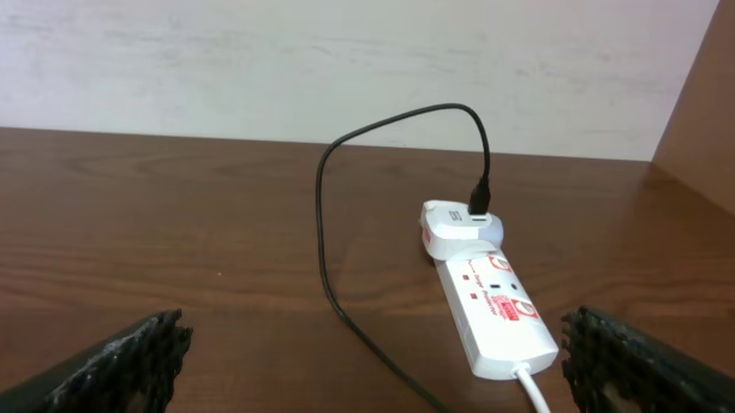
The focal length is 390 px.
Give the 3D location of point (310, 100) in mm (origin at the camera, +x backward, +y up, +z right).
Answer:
(-577, 158, -84)

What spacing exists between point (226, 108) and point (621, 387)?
59.2 centimetres

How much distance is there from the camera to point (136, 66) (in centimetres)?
53.5

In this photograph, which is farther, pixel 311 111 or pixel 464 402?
pixel 311 111

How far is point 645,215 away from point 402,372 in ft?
1.349

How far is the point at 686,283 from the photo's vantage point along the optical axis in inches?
15.02

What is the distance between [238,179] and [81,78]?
10.84 inches

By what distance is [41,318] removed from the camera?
299 mm

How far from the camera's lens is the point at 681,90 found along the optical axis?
1.994 feet

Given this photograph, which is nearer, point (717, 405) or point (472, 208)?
point (717, 405)

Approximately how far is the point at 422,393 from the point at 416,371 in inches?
0.68

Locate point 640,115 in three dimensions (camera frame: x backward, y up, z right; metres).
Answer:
(-0.626, 0.147, 0.443)

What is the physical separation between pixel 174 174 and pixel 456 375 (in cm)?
42.3

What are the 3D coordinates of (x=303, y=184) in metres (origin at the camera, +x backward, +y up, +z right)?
(-0.504, 0.029, -0.083)

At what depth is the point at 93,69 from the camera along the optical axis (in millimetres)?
533

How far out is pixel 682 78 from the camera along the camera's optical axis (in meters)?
0.599

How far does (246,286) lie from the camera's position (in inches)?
13.45

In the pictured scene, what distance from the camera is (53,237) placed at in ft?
1.260

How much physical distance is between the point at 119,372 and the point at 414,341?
25.1cm

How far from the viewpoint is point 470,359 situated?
0.284 metres

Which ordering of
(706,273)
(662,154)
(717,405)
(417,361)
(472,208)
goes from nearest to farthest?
1. (717,405)
2. (417,361)
3. (472,208)
4. (706,273)
5. (662,154)

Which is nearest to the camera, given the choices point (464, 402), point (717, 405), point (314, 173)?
point (717, 405)

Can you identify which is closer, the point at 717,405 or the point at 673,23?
the point at 717,405
